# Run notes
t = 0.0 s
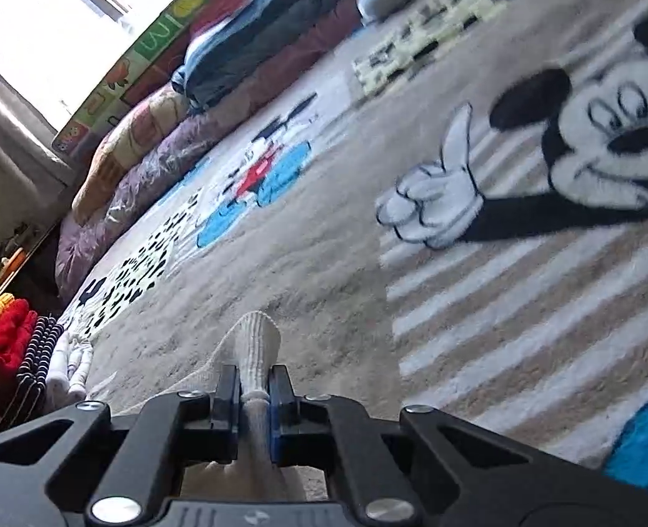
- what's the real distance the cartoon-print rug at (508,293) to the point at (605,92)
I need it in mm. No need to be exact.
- about 127 mm
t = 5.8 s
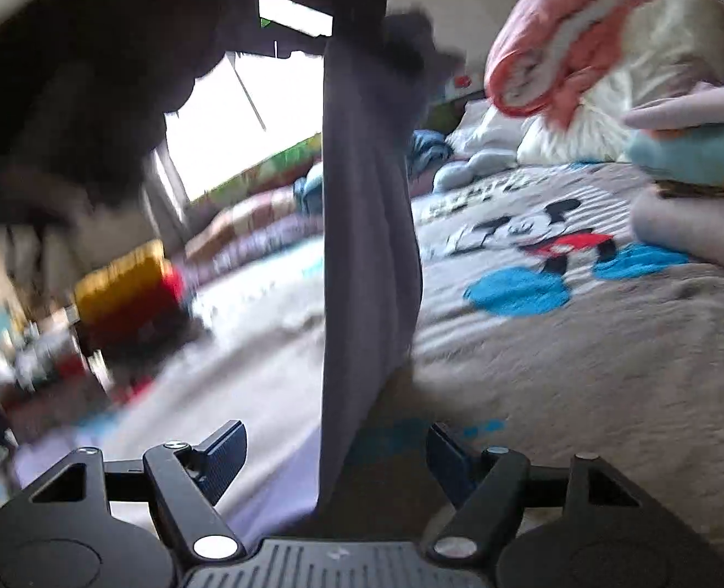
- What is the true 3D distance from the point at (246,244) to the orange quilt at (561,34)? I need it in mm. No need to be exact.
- about 1291 mm
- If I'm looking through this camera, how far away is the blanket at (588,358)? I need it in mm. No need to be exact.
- about 190 mm
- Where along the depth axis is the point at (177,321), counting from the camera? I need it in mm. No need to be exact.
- about 670 mm
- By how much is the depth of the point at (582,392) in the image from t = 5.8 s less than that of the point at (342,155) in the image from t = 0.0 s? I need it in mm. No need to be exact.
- 225 mm
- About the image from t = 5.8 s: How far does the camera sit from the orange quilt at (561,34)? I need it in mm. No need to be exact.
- about 676 mm
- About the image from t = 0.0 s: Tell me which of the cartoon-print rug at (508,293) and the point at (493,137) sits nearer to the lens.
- the cartoon-print rug at (508,293)
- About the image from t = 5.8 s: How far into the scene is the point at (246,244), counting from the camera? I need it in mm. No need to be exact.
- about 1550 mm
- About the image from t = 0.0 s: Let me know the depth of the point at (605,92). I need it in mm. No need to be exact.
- about 198 mm
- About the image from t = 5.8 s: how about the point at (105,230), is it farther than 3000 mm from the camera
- no
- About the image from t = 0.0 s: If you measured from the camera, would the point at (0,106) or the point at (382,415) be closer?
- the point at (382,415)
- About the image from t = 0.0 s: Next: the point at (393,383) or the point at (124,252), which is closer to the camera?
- the point at (393,383)
